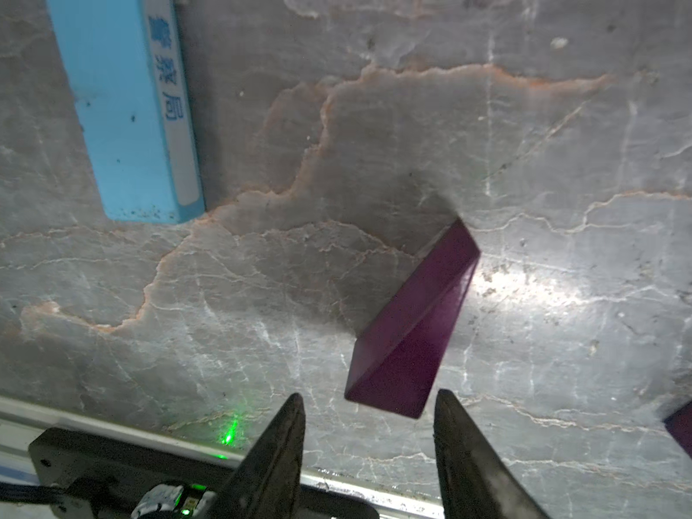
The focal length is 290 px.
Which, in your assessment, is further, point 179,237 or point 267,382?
point 267,382

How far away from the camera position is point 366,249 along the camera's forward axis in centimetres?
10.7

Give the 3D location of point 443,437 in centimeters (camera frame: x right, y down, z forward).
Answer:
(2.9, 4.9, 8.4)

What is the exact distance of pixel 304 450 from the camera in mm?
155

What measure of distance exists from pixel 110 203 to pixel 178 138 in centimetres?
3.2

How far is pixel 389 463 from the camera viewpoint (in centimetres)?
14.8

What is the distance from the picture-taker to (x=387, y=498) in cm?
15.7

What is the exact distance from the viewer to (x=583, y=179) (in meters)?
0.085

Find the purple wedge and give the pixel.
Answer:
(407,327)

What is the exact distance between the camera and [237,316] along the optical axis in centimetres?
13.1

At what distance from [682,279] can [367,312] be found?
109 mm

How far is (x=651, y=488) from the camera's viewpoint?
0.406ft

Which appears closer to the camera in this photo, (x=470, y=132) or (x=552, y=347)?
(x=470, y=132)

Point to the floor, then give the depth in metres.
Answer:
[539, 156], 0.085 metres

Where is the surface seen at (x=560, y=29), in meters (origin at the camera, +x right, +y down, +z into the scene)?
(0.059, -0.059, 0.073)

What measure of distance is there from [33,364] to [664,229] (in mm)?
285

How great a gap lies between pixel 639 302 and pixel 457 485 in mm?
88

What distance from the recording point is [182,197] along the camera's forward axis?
10.2 centimetres

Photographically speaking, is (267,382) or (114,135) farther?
(267,382)
